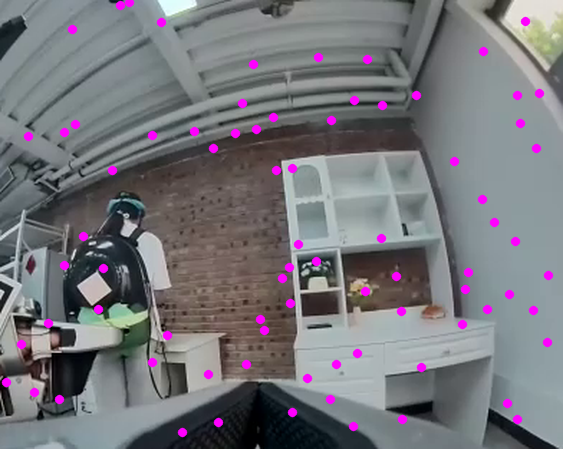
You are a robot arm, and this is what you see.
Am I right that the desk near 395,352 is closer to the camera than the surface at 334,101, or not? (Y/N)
Y
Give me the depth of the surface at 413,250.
1.56 m
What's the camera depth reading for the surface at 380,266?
1.54 m
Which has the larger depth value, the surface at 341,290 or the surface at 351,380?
the surface at 341,290
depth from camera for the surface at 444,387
1.04 m
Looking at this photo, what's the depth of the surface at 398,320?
1.24 m
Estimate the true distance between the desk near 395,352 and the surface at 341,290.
0.50 m
